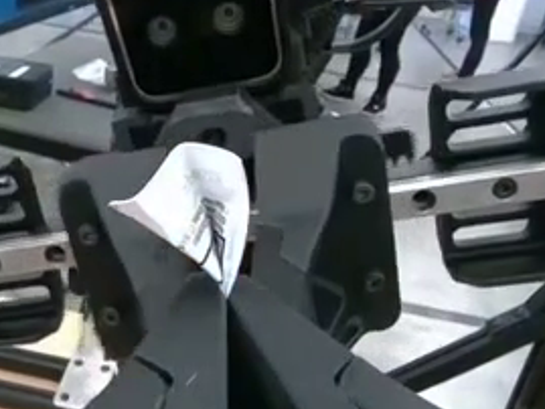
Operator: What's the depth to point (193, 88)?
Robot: Depth: 8.2 inches.
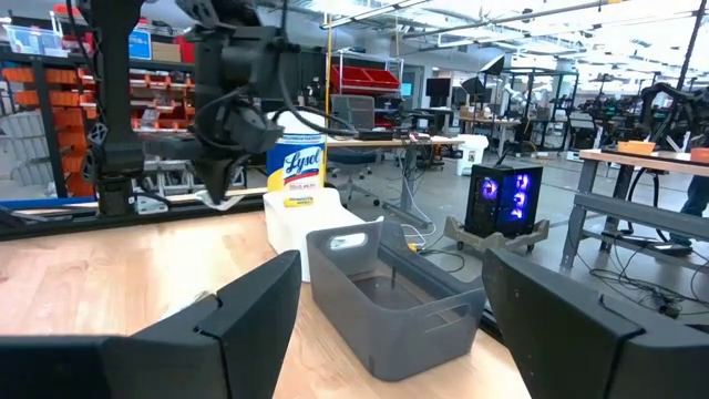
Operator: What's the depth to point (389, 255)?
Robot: Depth: 19.4 inches.
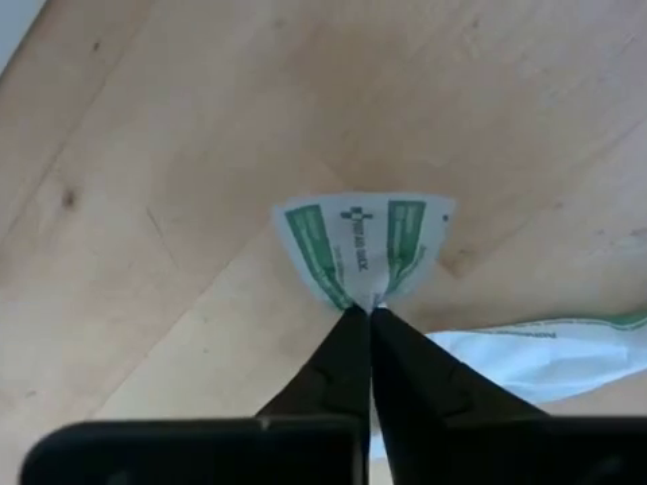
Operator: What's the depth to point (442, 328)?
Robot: Depth: 4.5 inches.
